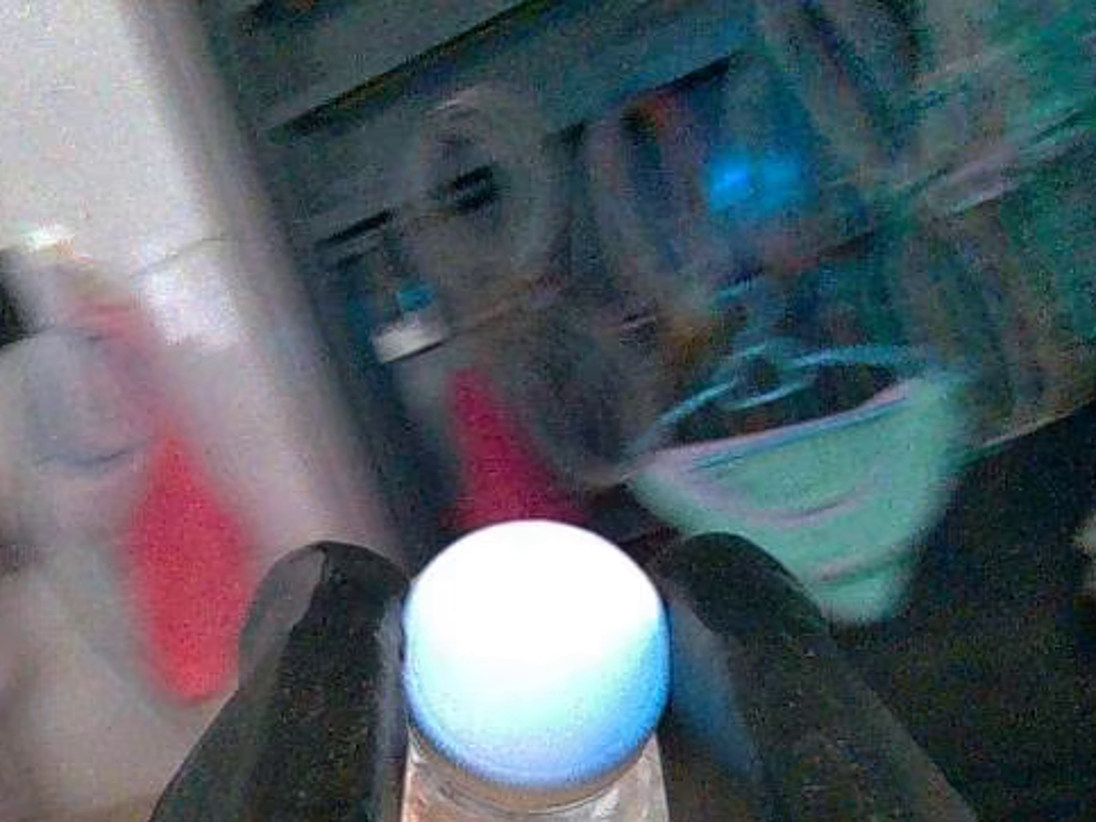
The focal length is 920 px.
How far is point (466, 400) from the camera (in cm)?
88.2
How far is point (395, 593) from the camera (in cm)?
9.0
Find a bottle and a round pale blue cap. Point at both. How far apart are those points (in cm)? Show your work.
Bottle: at (504, 759), depth ≈ 8.5 cm
Round pale blue cap: at (534, 623), depth ≈ 8.8 cm
Offset across the image ≈ 1.3 cm
Depth offset = 8.8 − 8.5 = 0.3 cm
Distance = √(offset across the image² + depth offset²) = √(1.3² + 0.3²) = 1.3 cm
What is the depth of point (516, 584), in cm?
9.0
